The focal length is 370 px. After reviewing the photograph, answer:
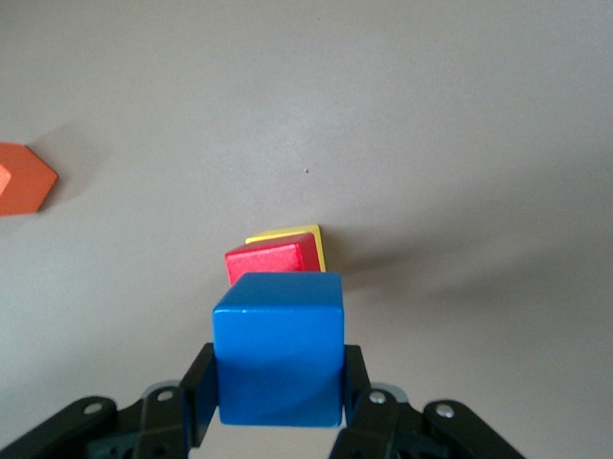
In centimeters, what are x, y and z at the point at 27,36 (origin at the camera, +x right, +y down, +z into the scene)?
(-26.4, -18.2, 34.5)

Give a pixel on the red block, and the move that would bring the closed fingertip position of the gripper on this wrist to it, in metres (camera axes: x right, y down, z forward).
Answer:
(273, 261), offset (-0.010, -0.042, 0.051)

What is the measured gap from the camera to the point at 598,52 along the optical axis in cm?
26.6

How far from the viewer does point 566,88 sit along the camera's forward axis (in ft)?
0.893

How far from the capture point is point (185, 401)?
0.115 meters

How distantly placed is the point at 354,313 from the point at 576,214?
7.47 inches

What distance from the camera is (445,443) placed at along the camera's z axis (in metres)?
0.096

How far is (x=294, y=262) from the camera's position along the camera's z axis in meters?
0.212

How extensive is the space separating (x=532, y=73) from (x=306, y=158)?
18.2 cm

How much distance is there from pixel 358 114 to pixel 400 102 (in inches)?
1.35

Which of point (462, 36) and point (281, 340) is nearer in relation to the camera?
point (281, 340)

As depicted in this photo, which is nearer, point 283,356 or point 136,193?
point 283,356

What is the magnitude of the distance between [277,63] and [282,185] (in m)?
0.101

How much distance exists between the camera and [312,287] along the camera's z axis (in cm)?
15.5

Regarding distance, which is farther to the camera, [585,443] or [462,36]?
[585,443]

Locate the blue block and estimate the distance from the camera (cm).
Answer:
[279,349], 13.5 cm

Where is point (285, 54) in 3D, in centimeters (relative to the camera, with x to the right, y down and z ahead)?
(-1.9, -14.7, 30.6)

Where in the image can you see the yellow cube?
(320,252)

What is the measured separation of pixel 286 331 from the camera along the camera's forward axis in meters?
0.134

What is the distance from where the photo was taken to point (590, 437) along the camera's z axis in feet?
0.987
